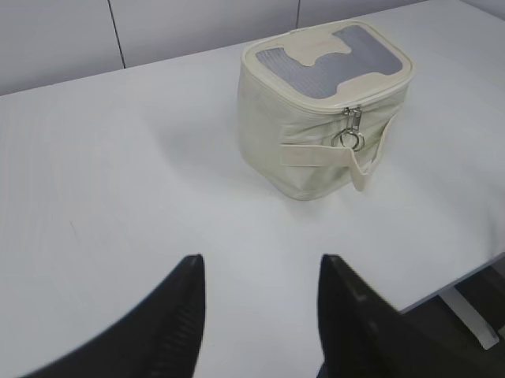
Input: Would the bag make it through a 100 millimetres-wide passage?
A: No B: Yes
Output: A
